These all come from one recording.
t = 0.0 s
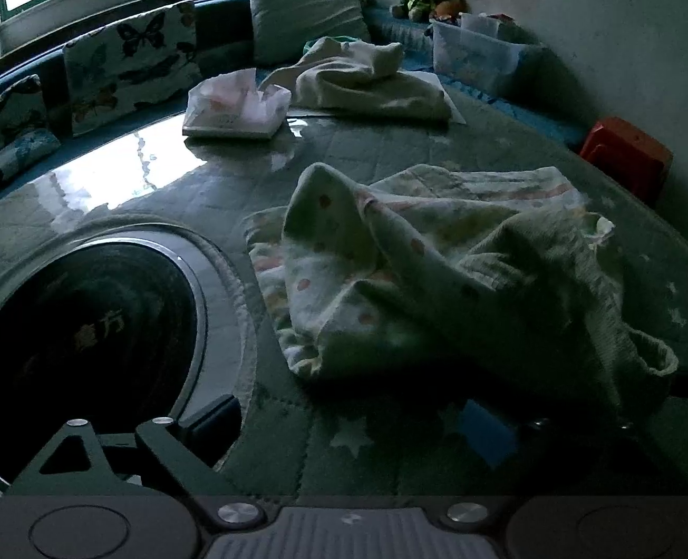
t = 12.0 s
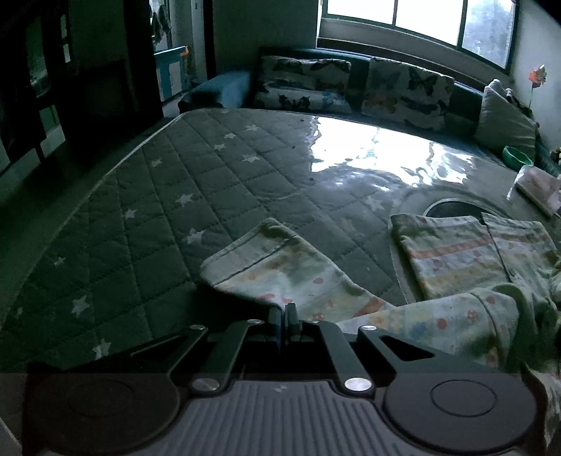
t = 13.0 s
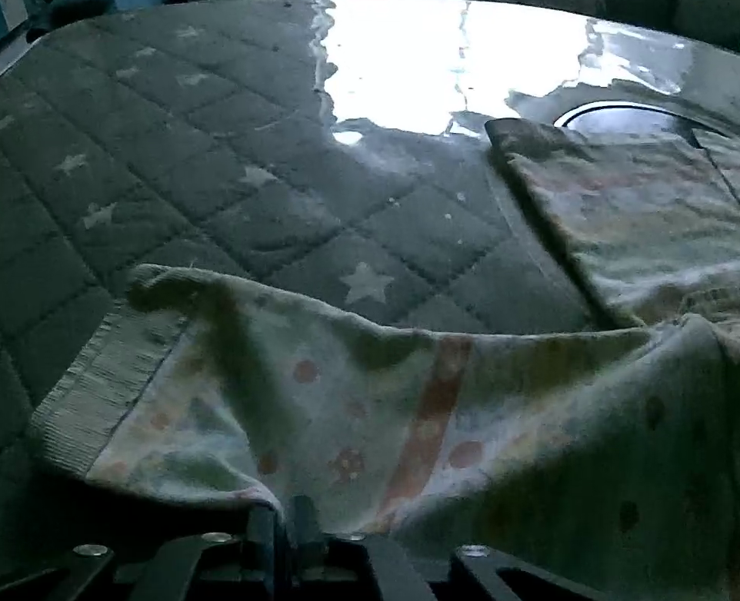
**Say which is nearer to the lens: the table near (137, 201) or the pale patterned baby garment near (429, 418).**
That's the pale patterned baby garment.

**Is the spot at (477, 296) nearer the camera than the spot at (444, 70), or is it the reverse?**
The spot at (477, 296), it seems.

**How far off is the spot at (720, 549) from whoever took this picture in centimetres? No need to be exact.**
15 cm.

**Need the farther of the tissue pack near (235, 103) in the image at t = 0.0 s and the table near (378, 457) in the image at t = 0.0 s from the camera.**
Looks like the tissue pack.

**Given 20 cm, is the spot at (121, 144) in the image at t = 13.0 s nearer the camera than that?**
no

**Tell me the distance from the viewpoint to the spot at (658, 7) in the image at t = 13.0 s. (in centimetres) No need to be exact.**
That's 160 cm.

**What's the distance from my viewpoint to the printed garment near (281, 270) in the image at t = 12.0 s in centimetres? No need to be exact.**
Roughly 21 cm from the viewpoint.

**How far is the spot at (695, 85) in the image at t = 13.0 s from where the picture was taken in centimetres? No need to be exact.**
It's 44 cm away.

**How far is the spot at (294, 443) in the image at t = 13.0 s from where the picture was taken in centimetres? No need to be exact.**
I'd estimate 18 cm.

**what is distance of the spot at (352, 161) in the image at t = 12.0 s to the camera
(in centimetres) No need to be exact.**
38 cm.

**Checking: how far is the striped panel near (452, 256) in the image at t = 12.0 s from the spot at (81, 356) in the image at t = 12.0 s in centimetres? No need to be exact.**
Close to 40 cm.

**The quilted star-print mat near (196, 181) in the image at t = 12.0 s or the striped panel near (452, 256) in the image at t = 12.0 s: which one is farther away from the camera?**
The quilted star-print mat is farther.

